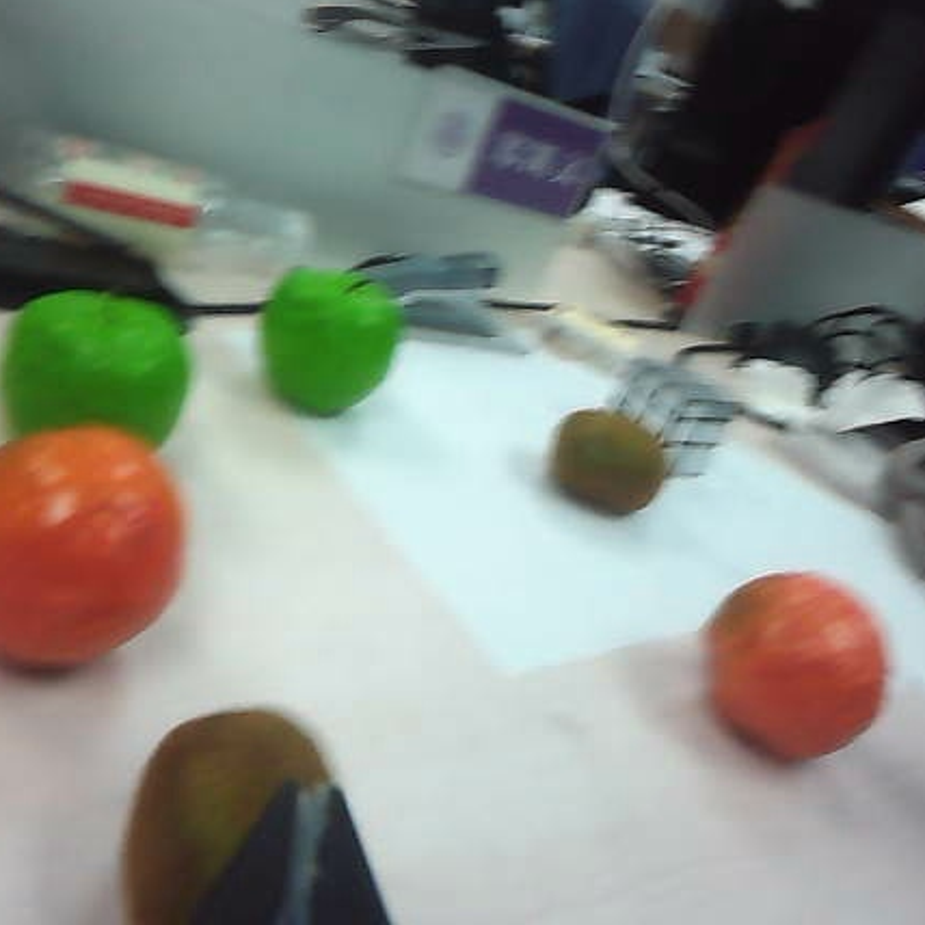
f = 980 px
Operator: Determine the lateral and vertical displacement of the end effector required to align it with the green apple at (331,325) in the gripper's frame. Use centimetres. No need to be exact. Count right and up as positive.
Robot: [-3, -14]
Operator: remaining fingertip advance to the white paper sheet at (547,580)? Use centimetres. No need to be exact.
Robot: 33
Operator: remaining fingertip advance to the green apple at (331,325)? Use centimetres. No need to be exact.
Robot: 42
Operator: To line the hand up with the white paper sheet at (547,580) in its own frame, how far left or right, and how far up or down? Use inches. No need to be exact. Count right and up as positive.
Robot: [+3, -9]
